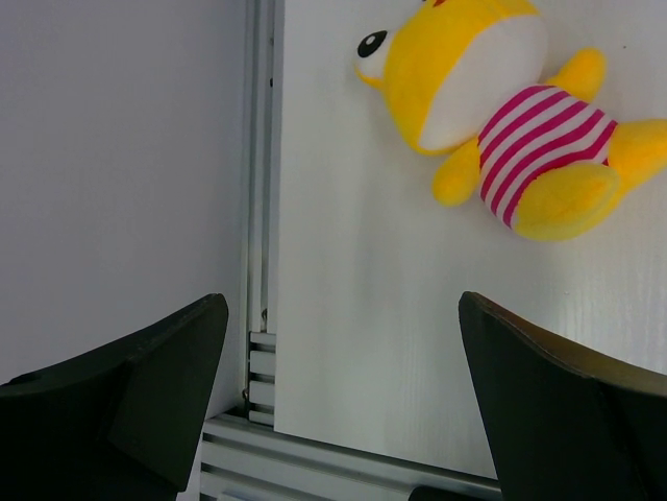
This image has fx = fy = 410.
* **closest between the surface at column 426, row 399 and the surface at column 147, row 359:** The surface at column 147, row 359.
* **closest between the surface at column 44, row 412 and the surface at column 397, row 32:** The surface at column 44, row 412.
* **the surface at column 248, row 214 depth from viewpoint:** 0.412 m.
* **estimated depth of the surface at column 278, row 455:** 0.364 m.
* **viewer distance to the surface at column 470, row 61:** 0.228 m.
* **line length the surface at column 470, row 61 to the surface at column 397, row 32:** 0.062 m.
